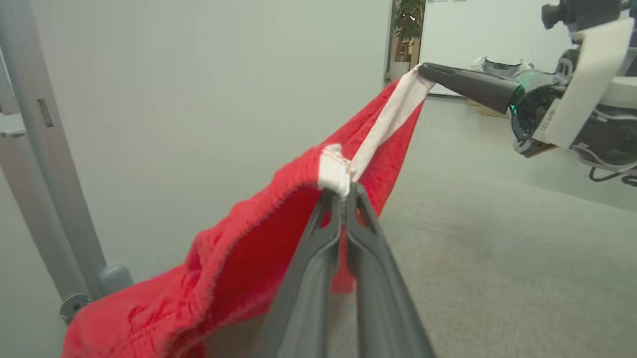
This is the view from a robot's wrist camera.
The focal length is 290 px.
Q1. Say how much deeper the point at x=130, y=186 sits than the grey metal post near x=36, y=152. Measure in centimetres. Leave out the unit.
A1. 10.4

